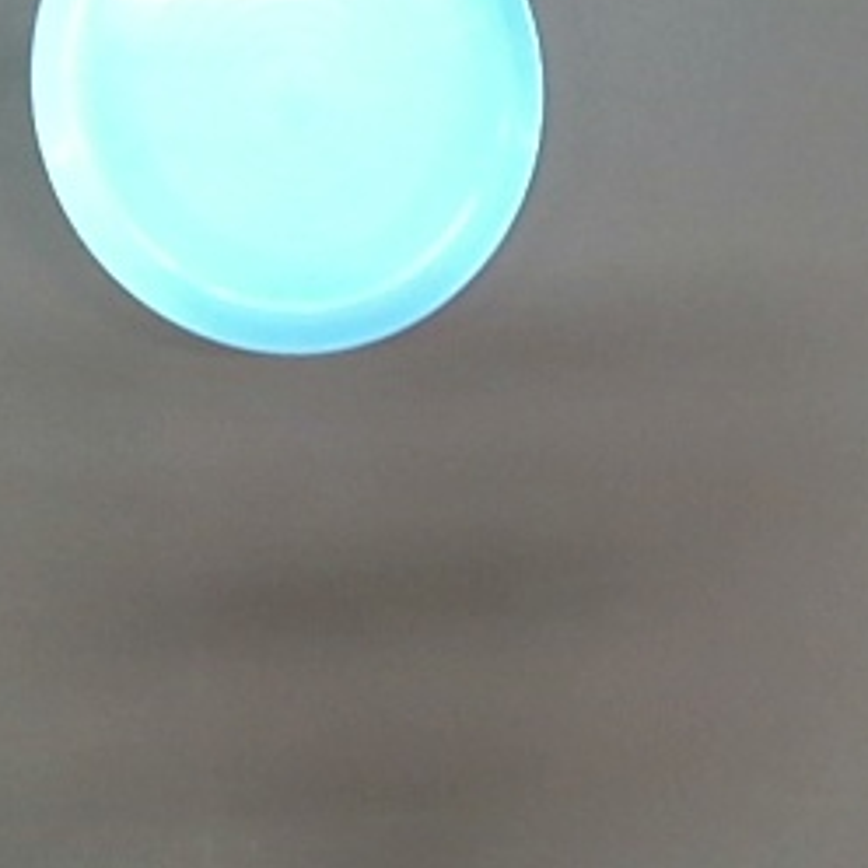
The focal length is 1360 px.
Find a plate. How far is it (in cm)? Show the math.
Position in the image: (285, 36)
Edge pixels: (33, 84), (540, 84)
Apparent size = 540 - 33 = 507 px
Physical size ≈ 18.5 cm
Depth = focal length * physical size / apparent size = 1360 * 18.5 / 507 = 49.6 cm
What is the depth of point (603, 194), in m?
0.526
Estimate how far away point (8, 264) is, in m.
0.522
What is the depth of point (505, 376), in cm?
54.9
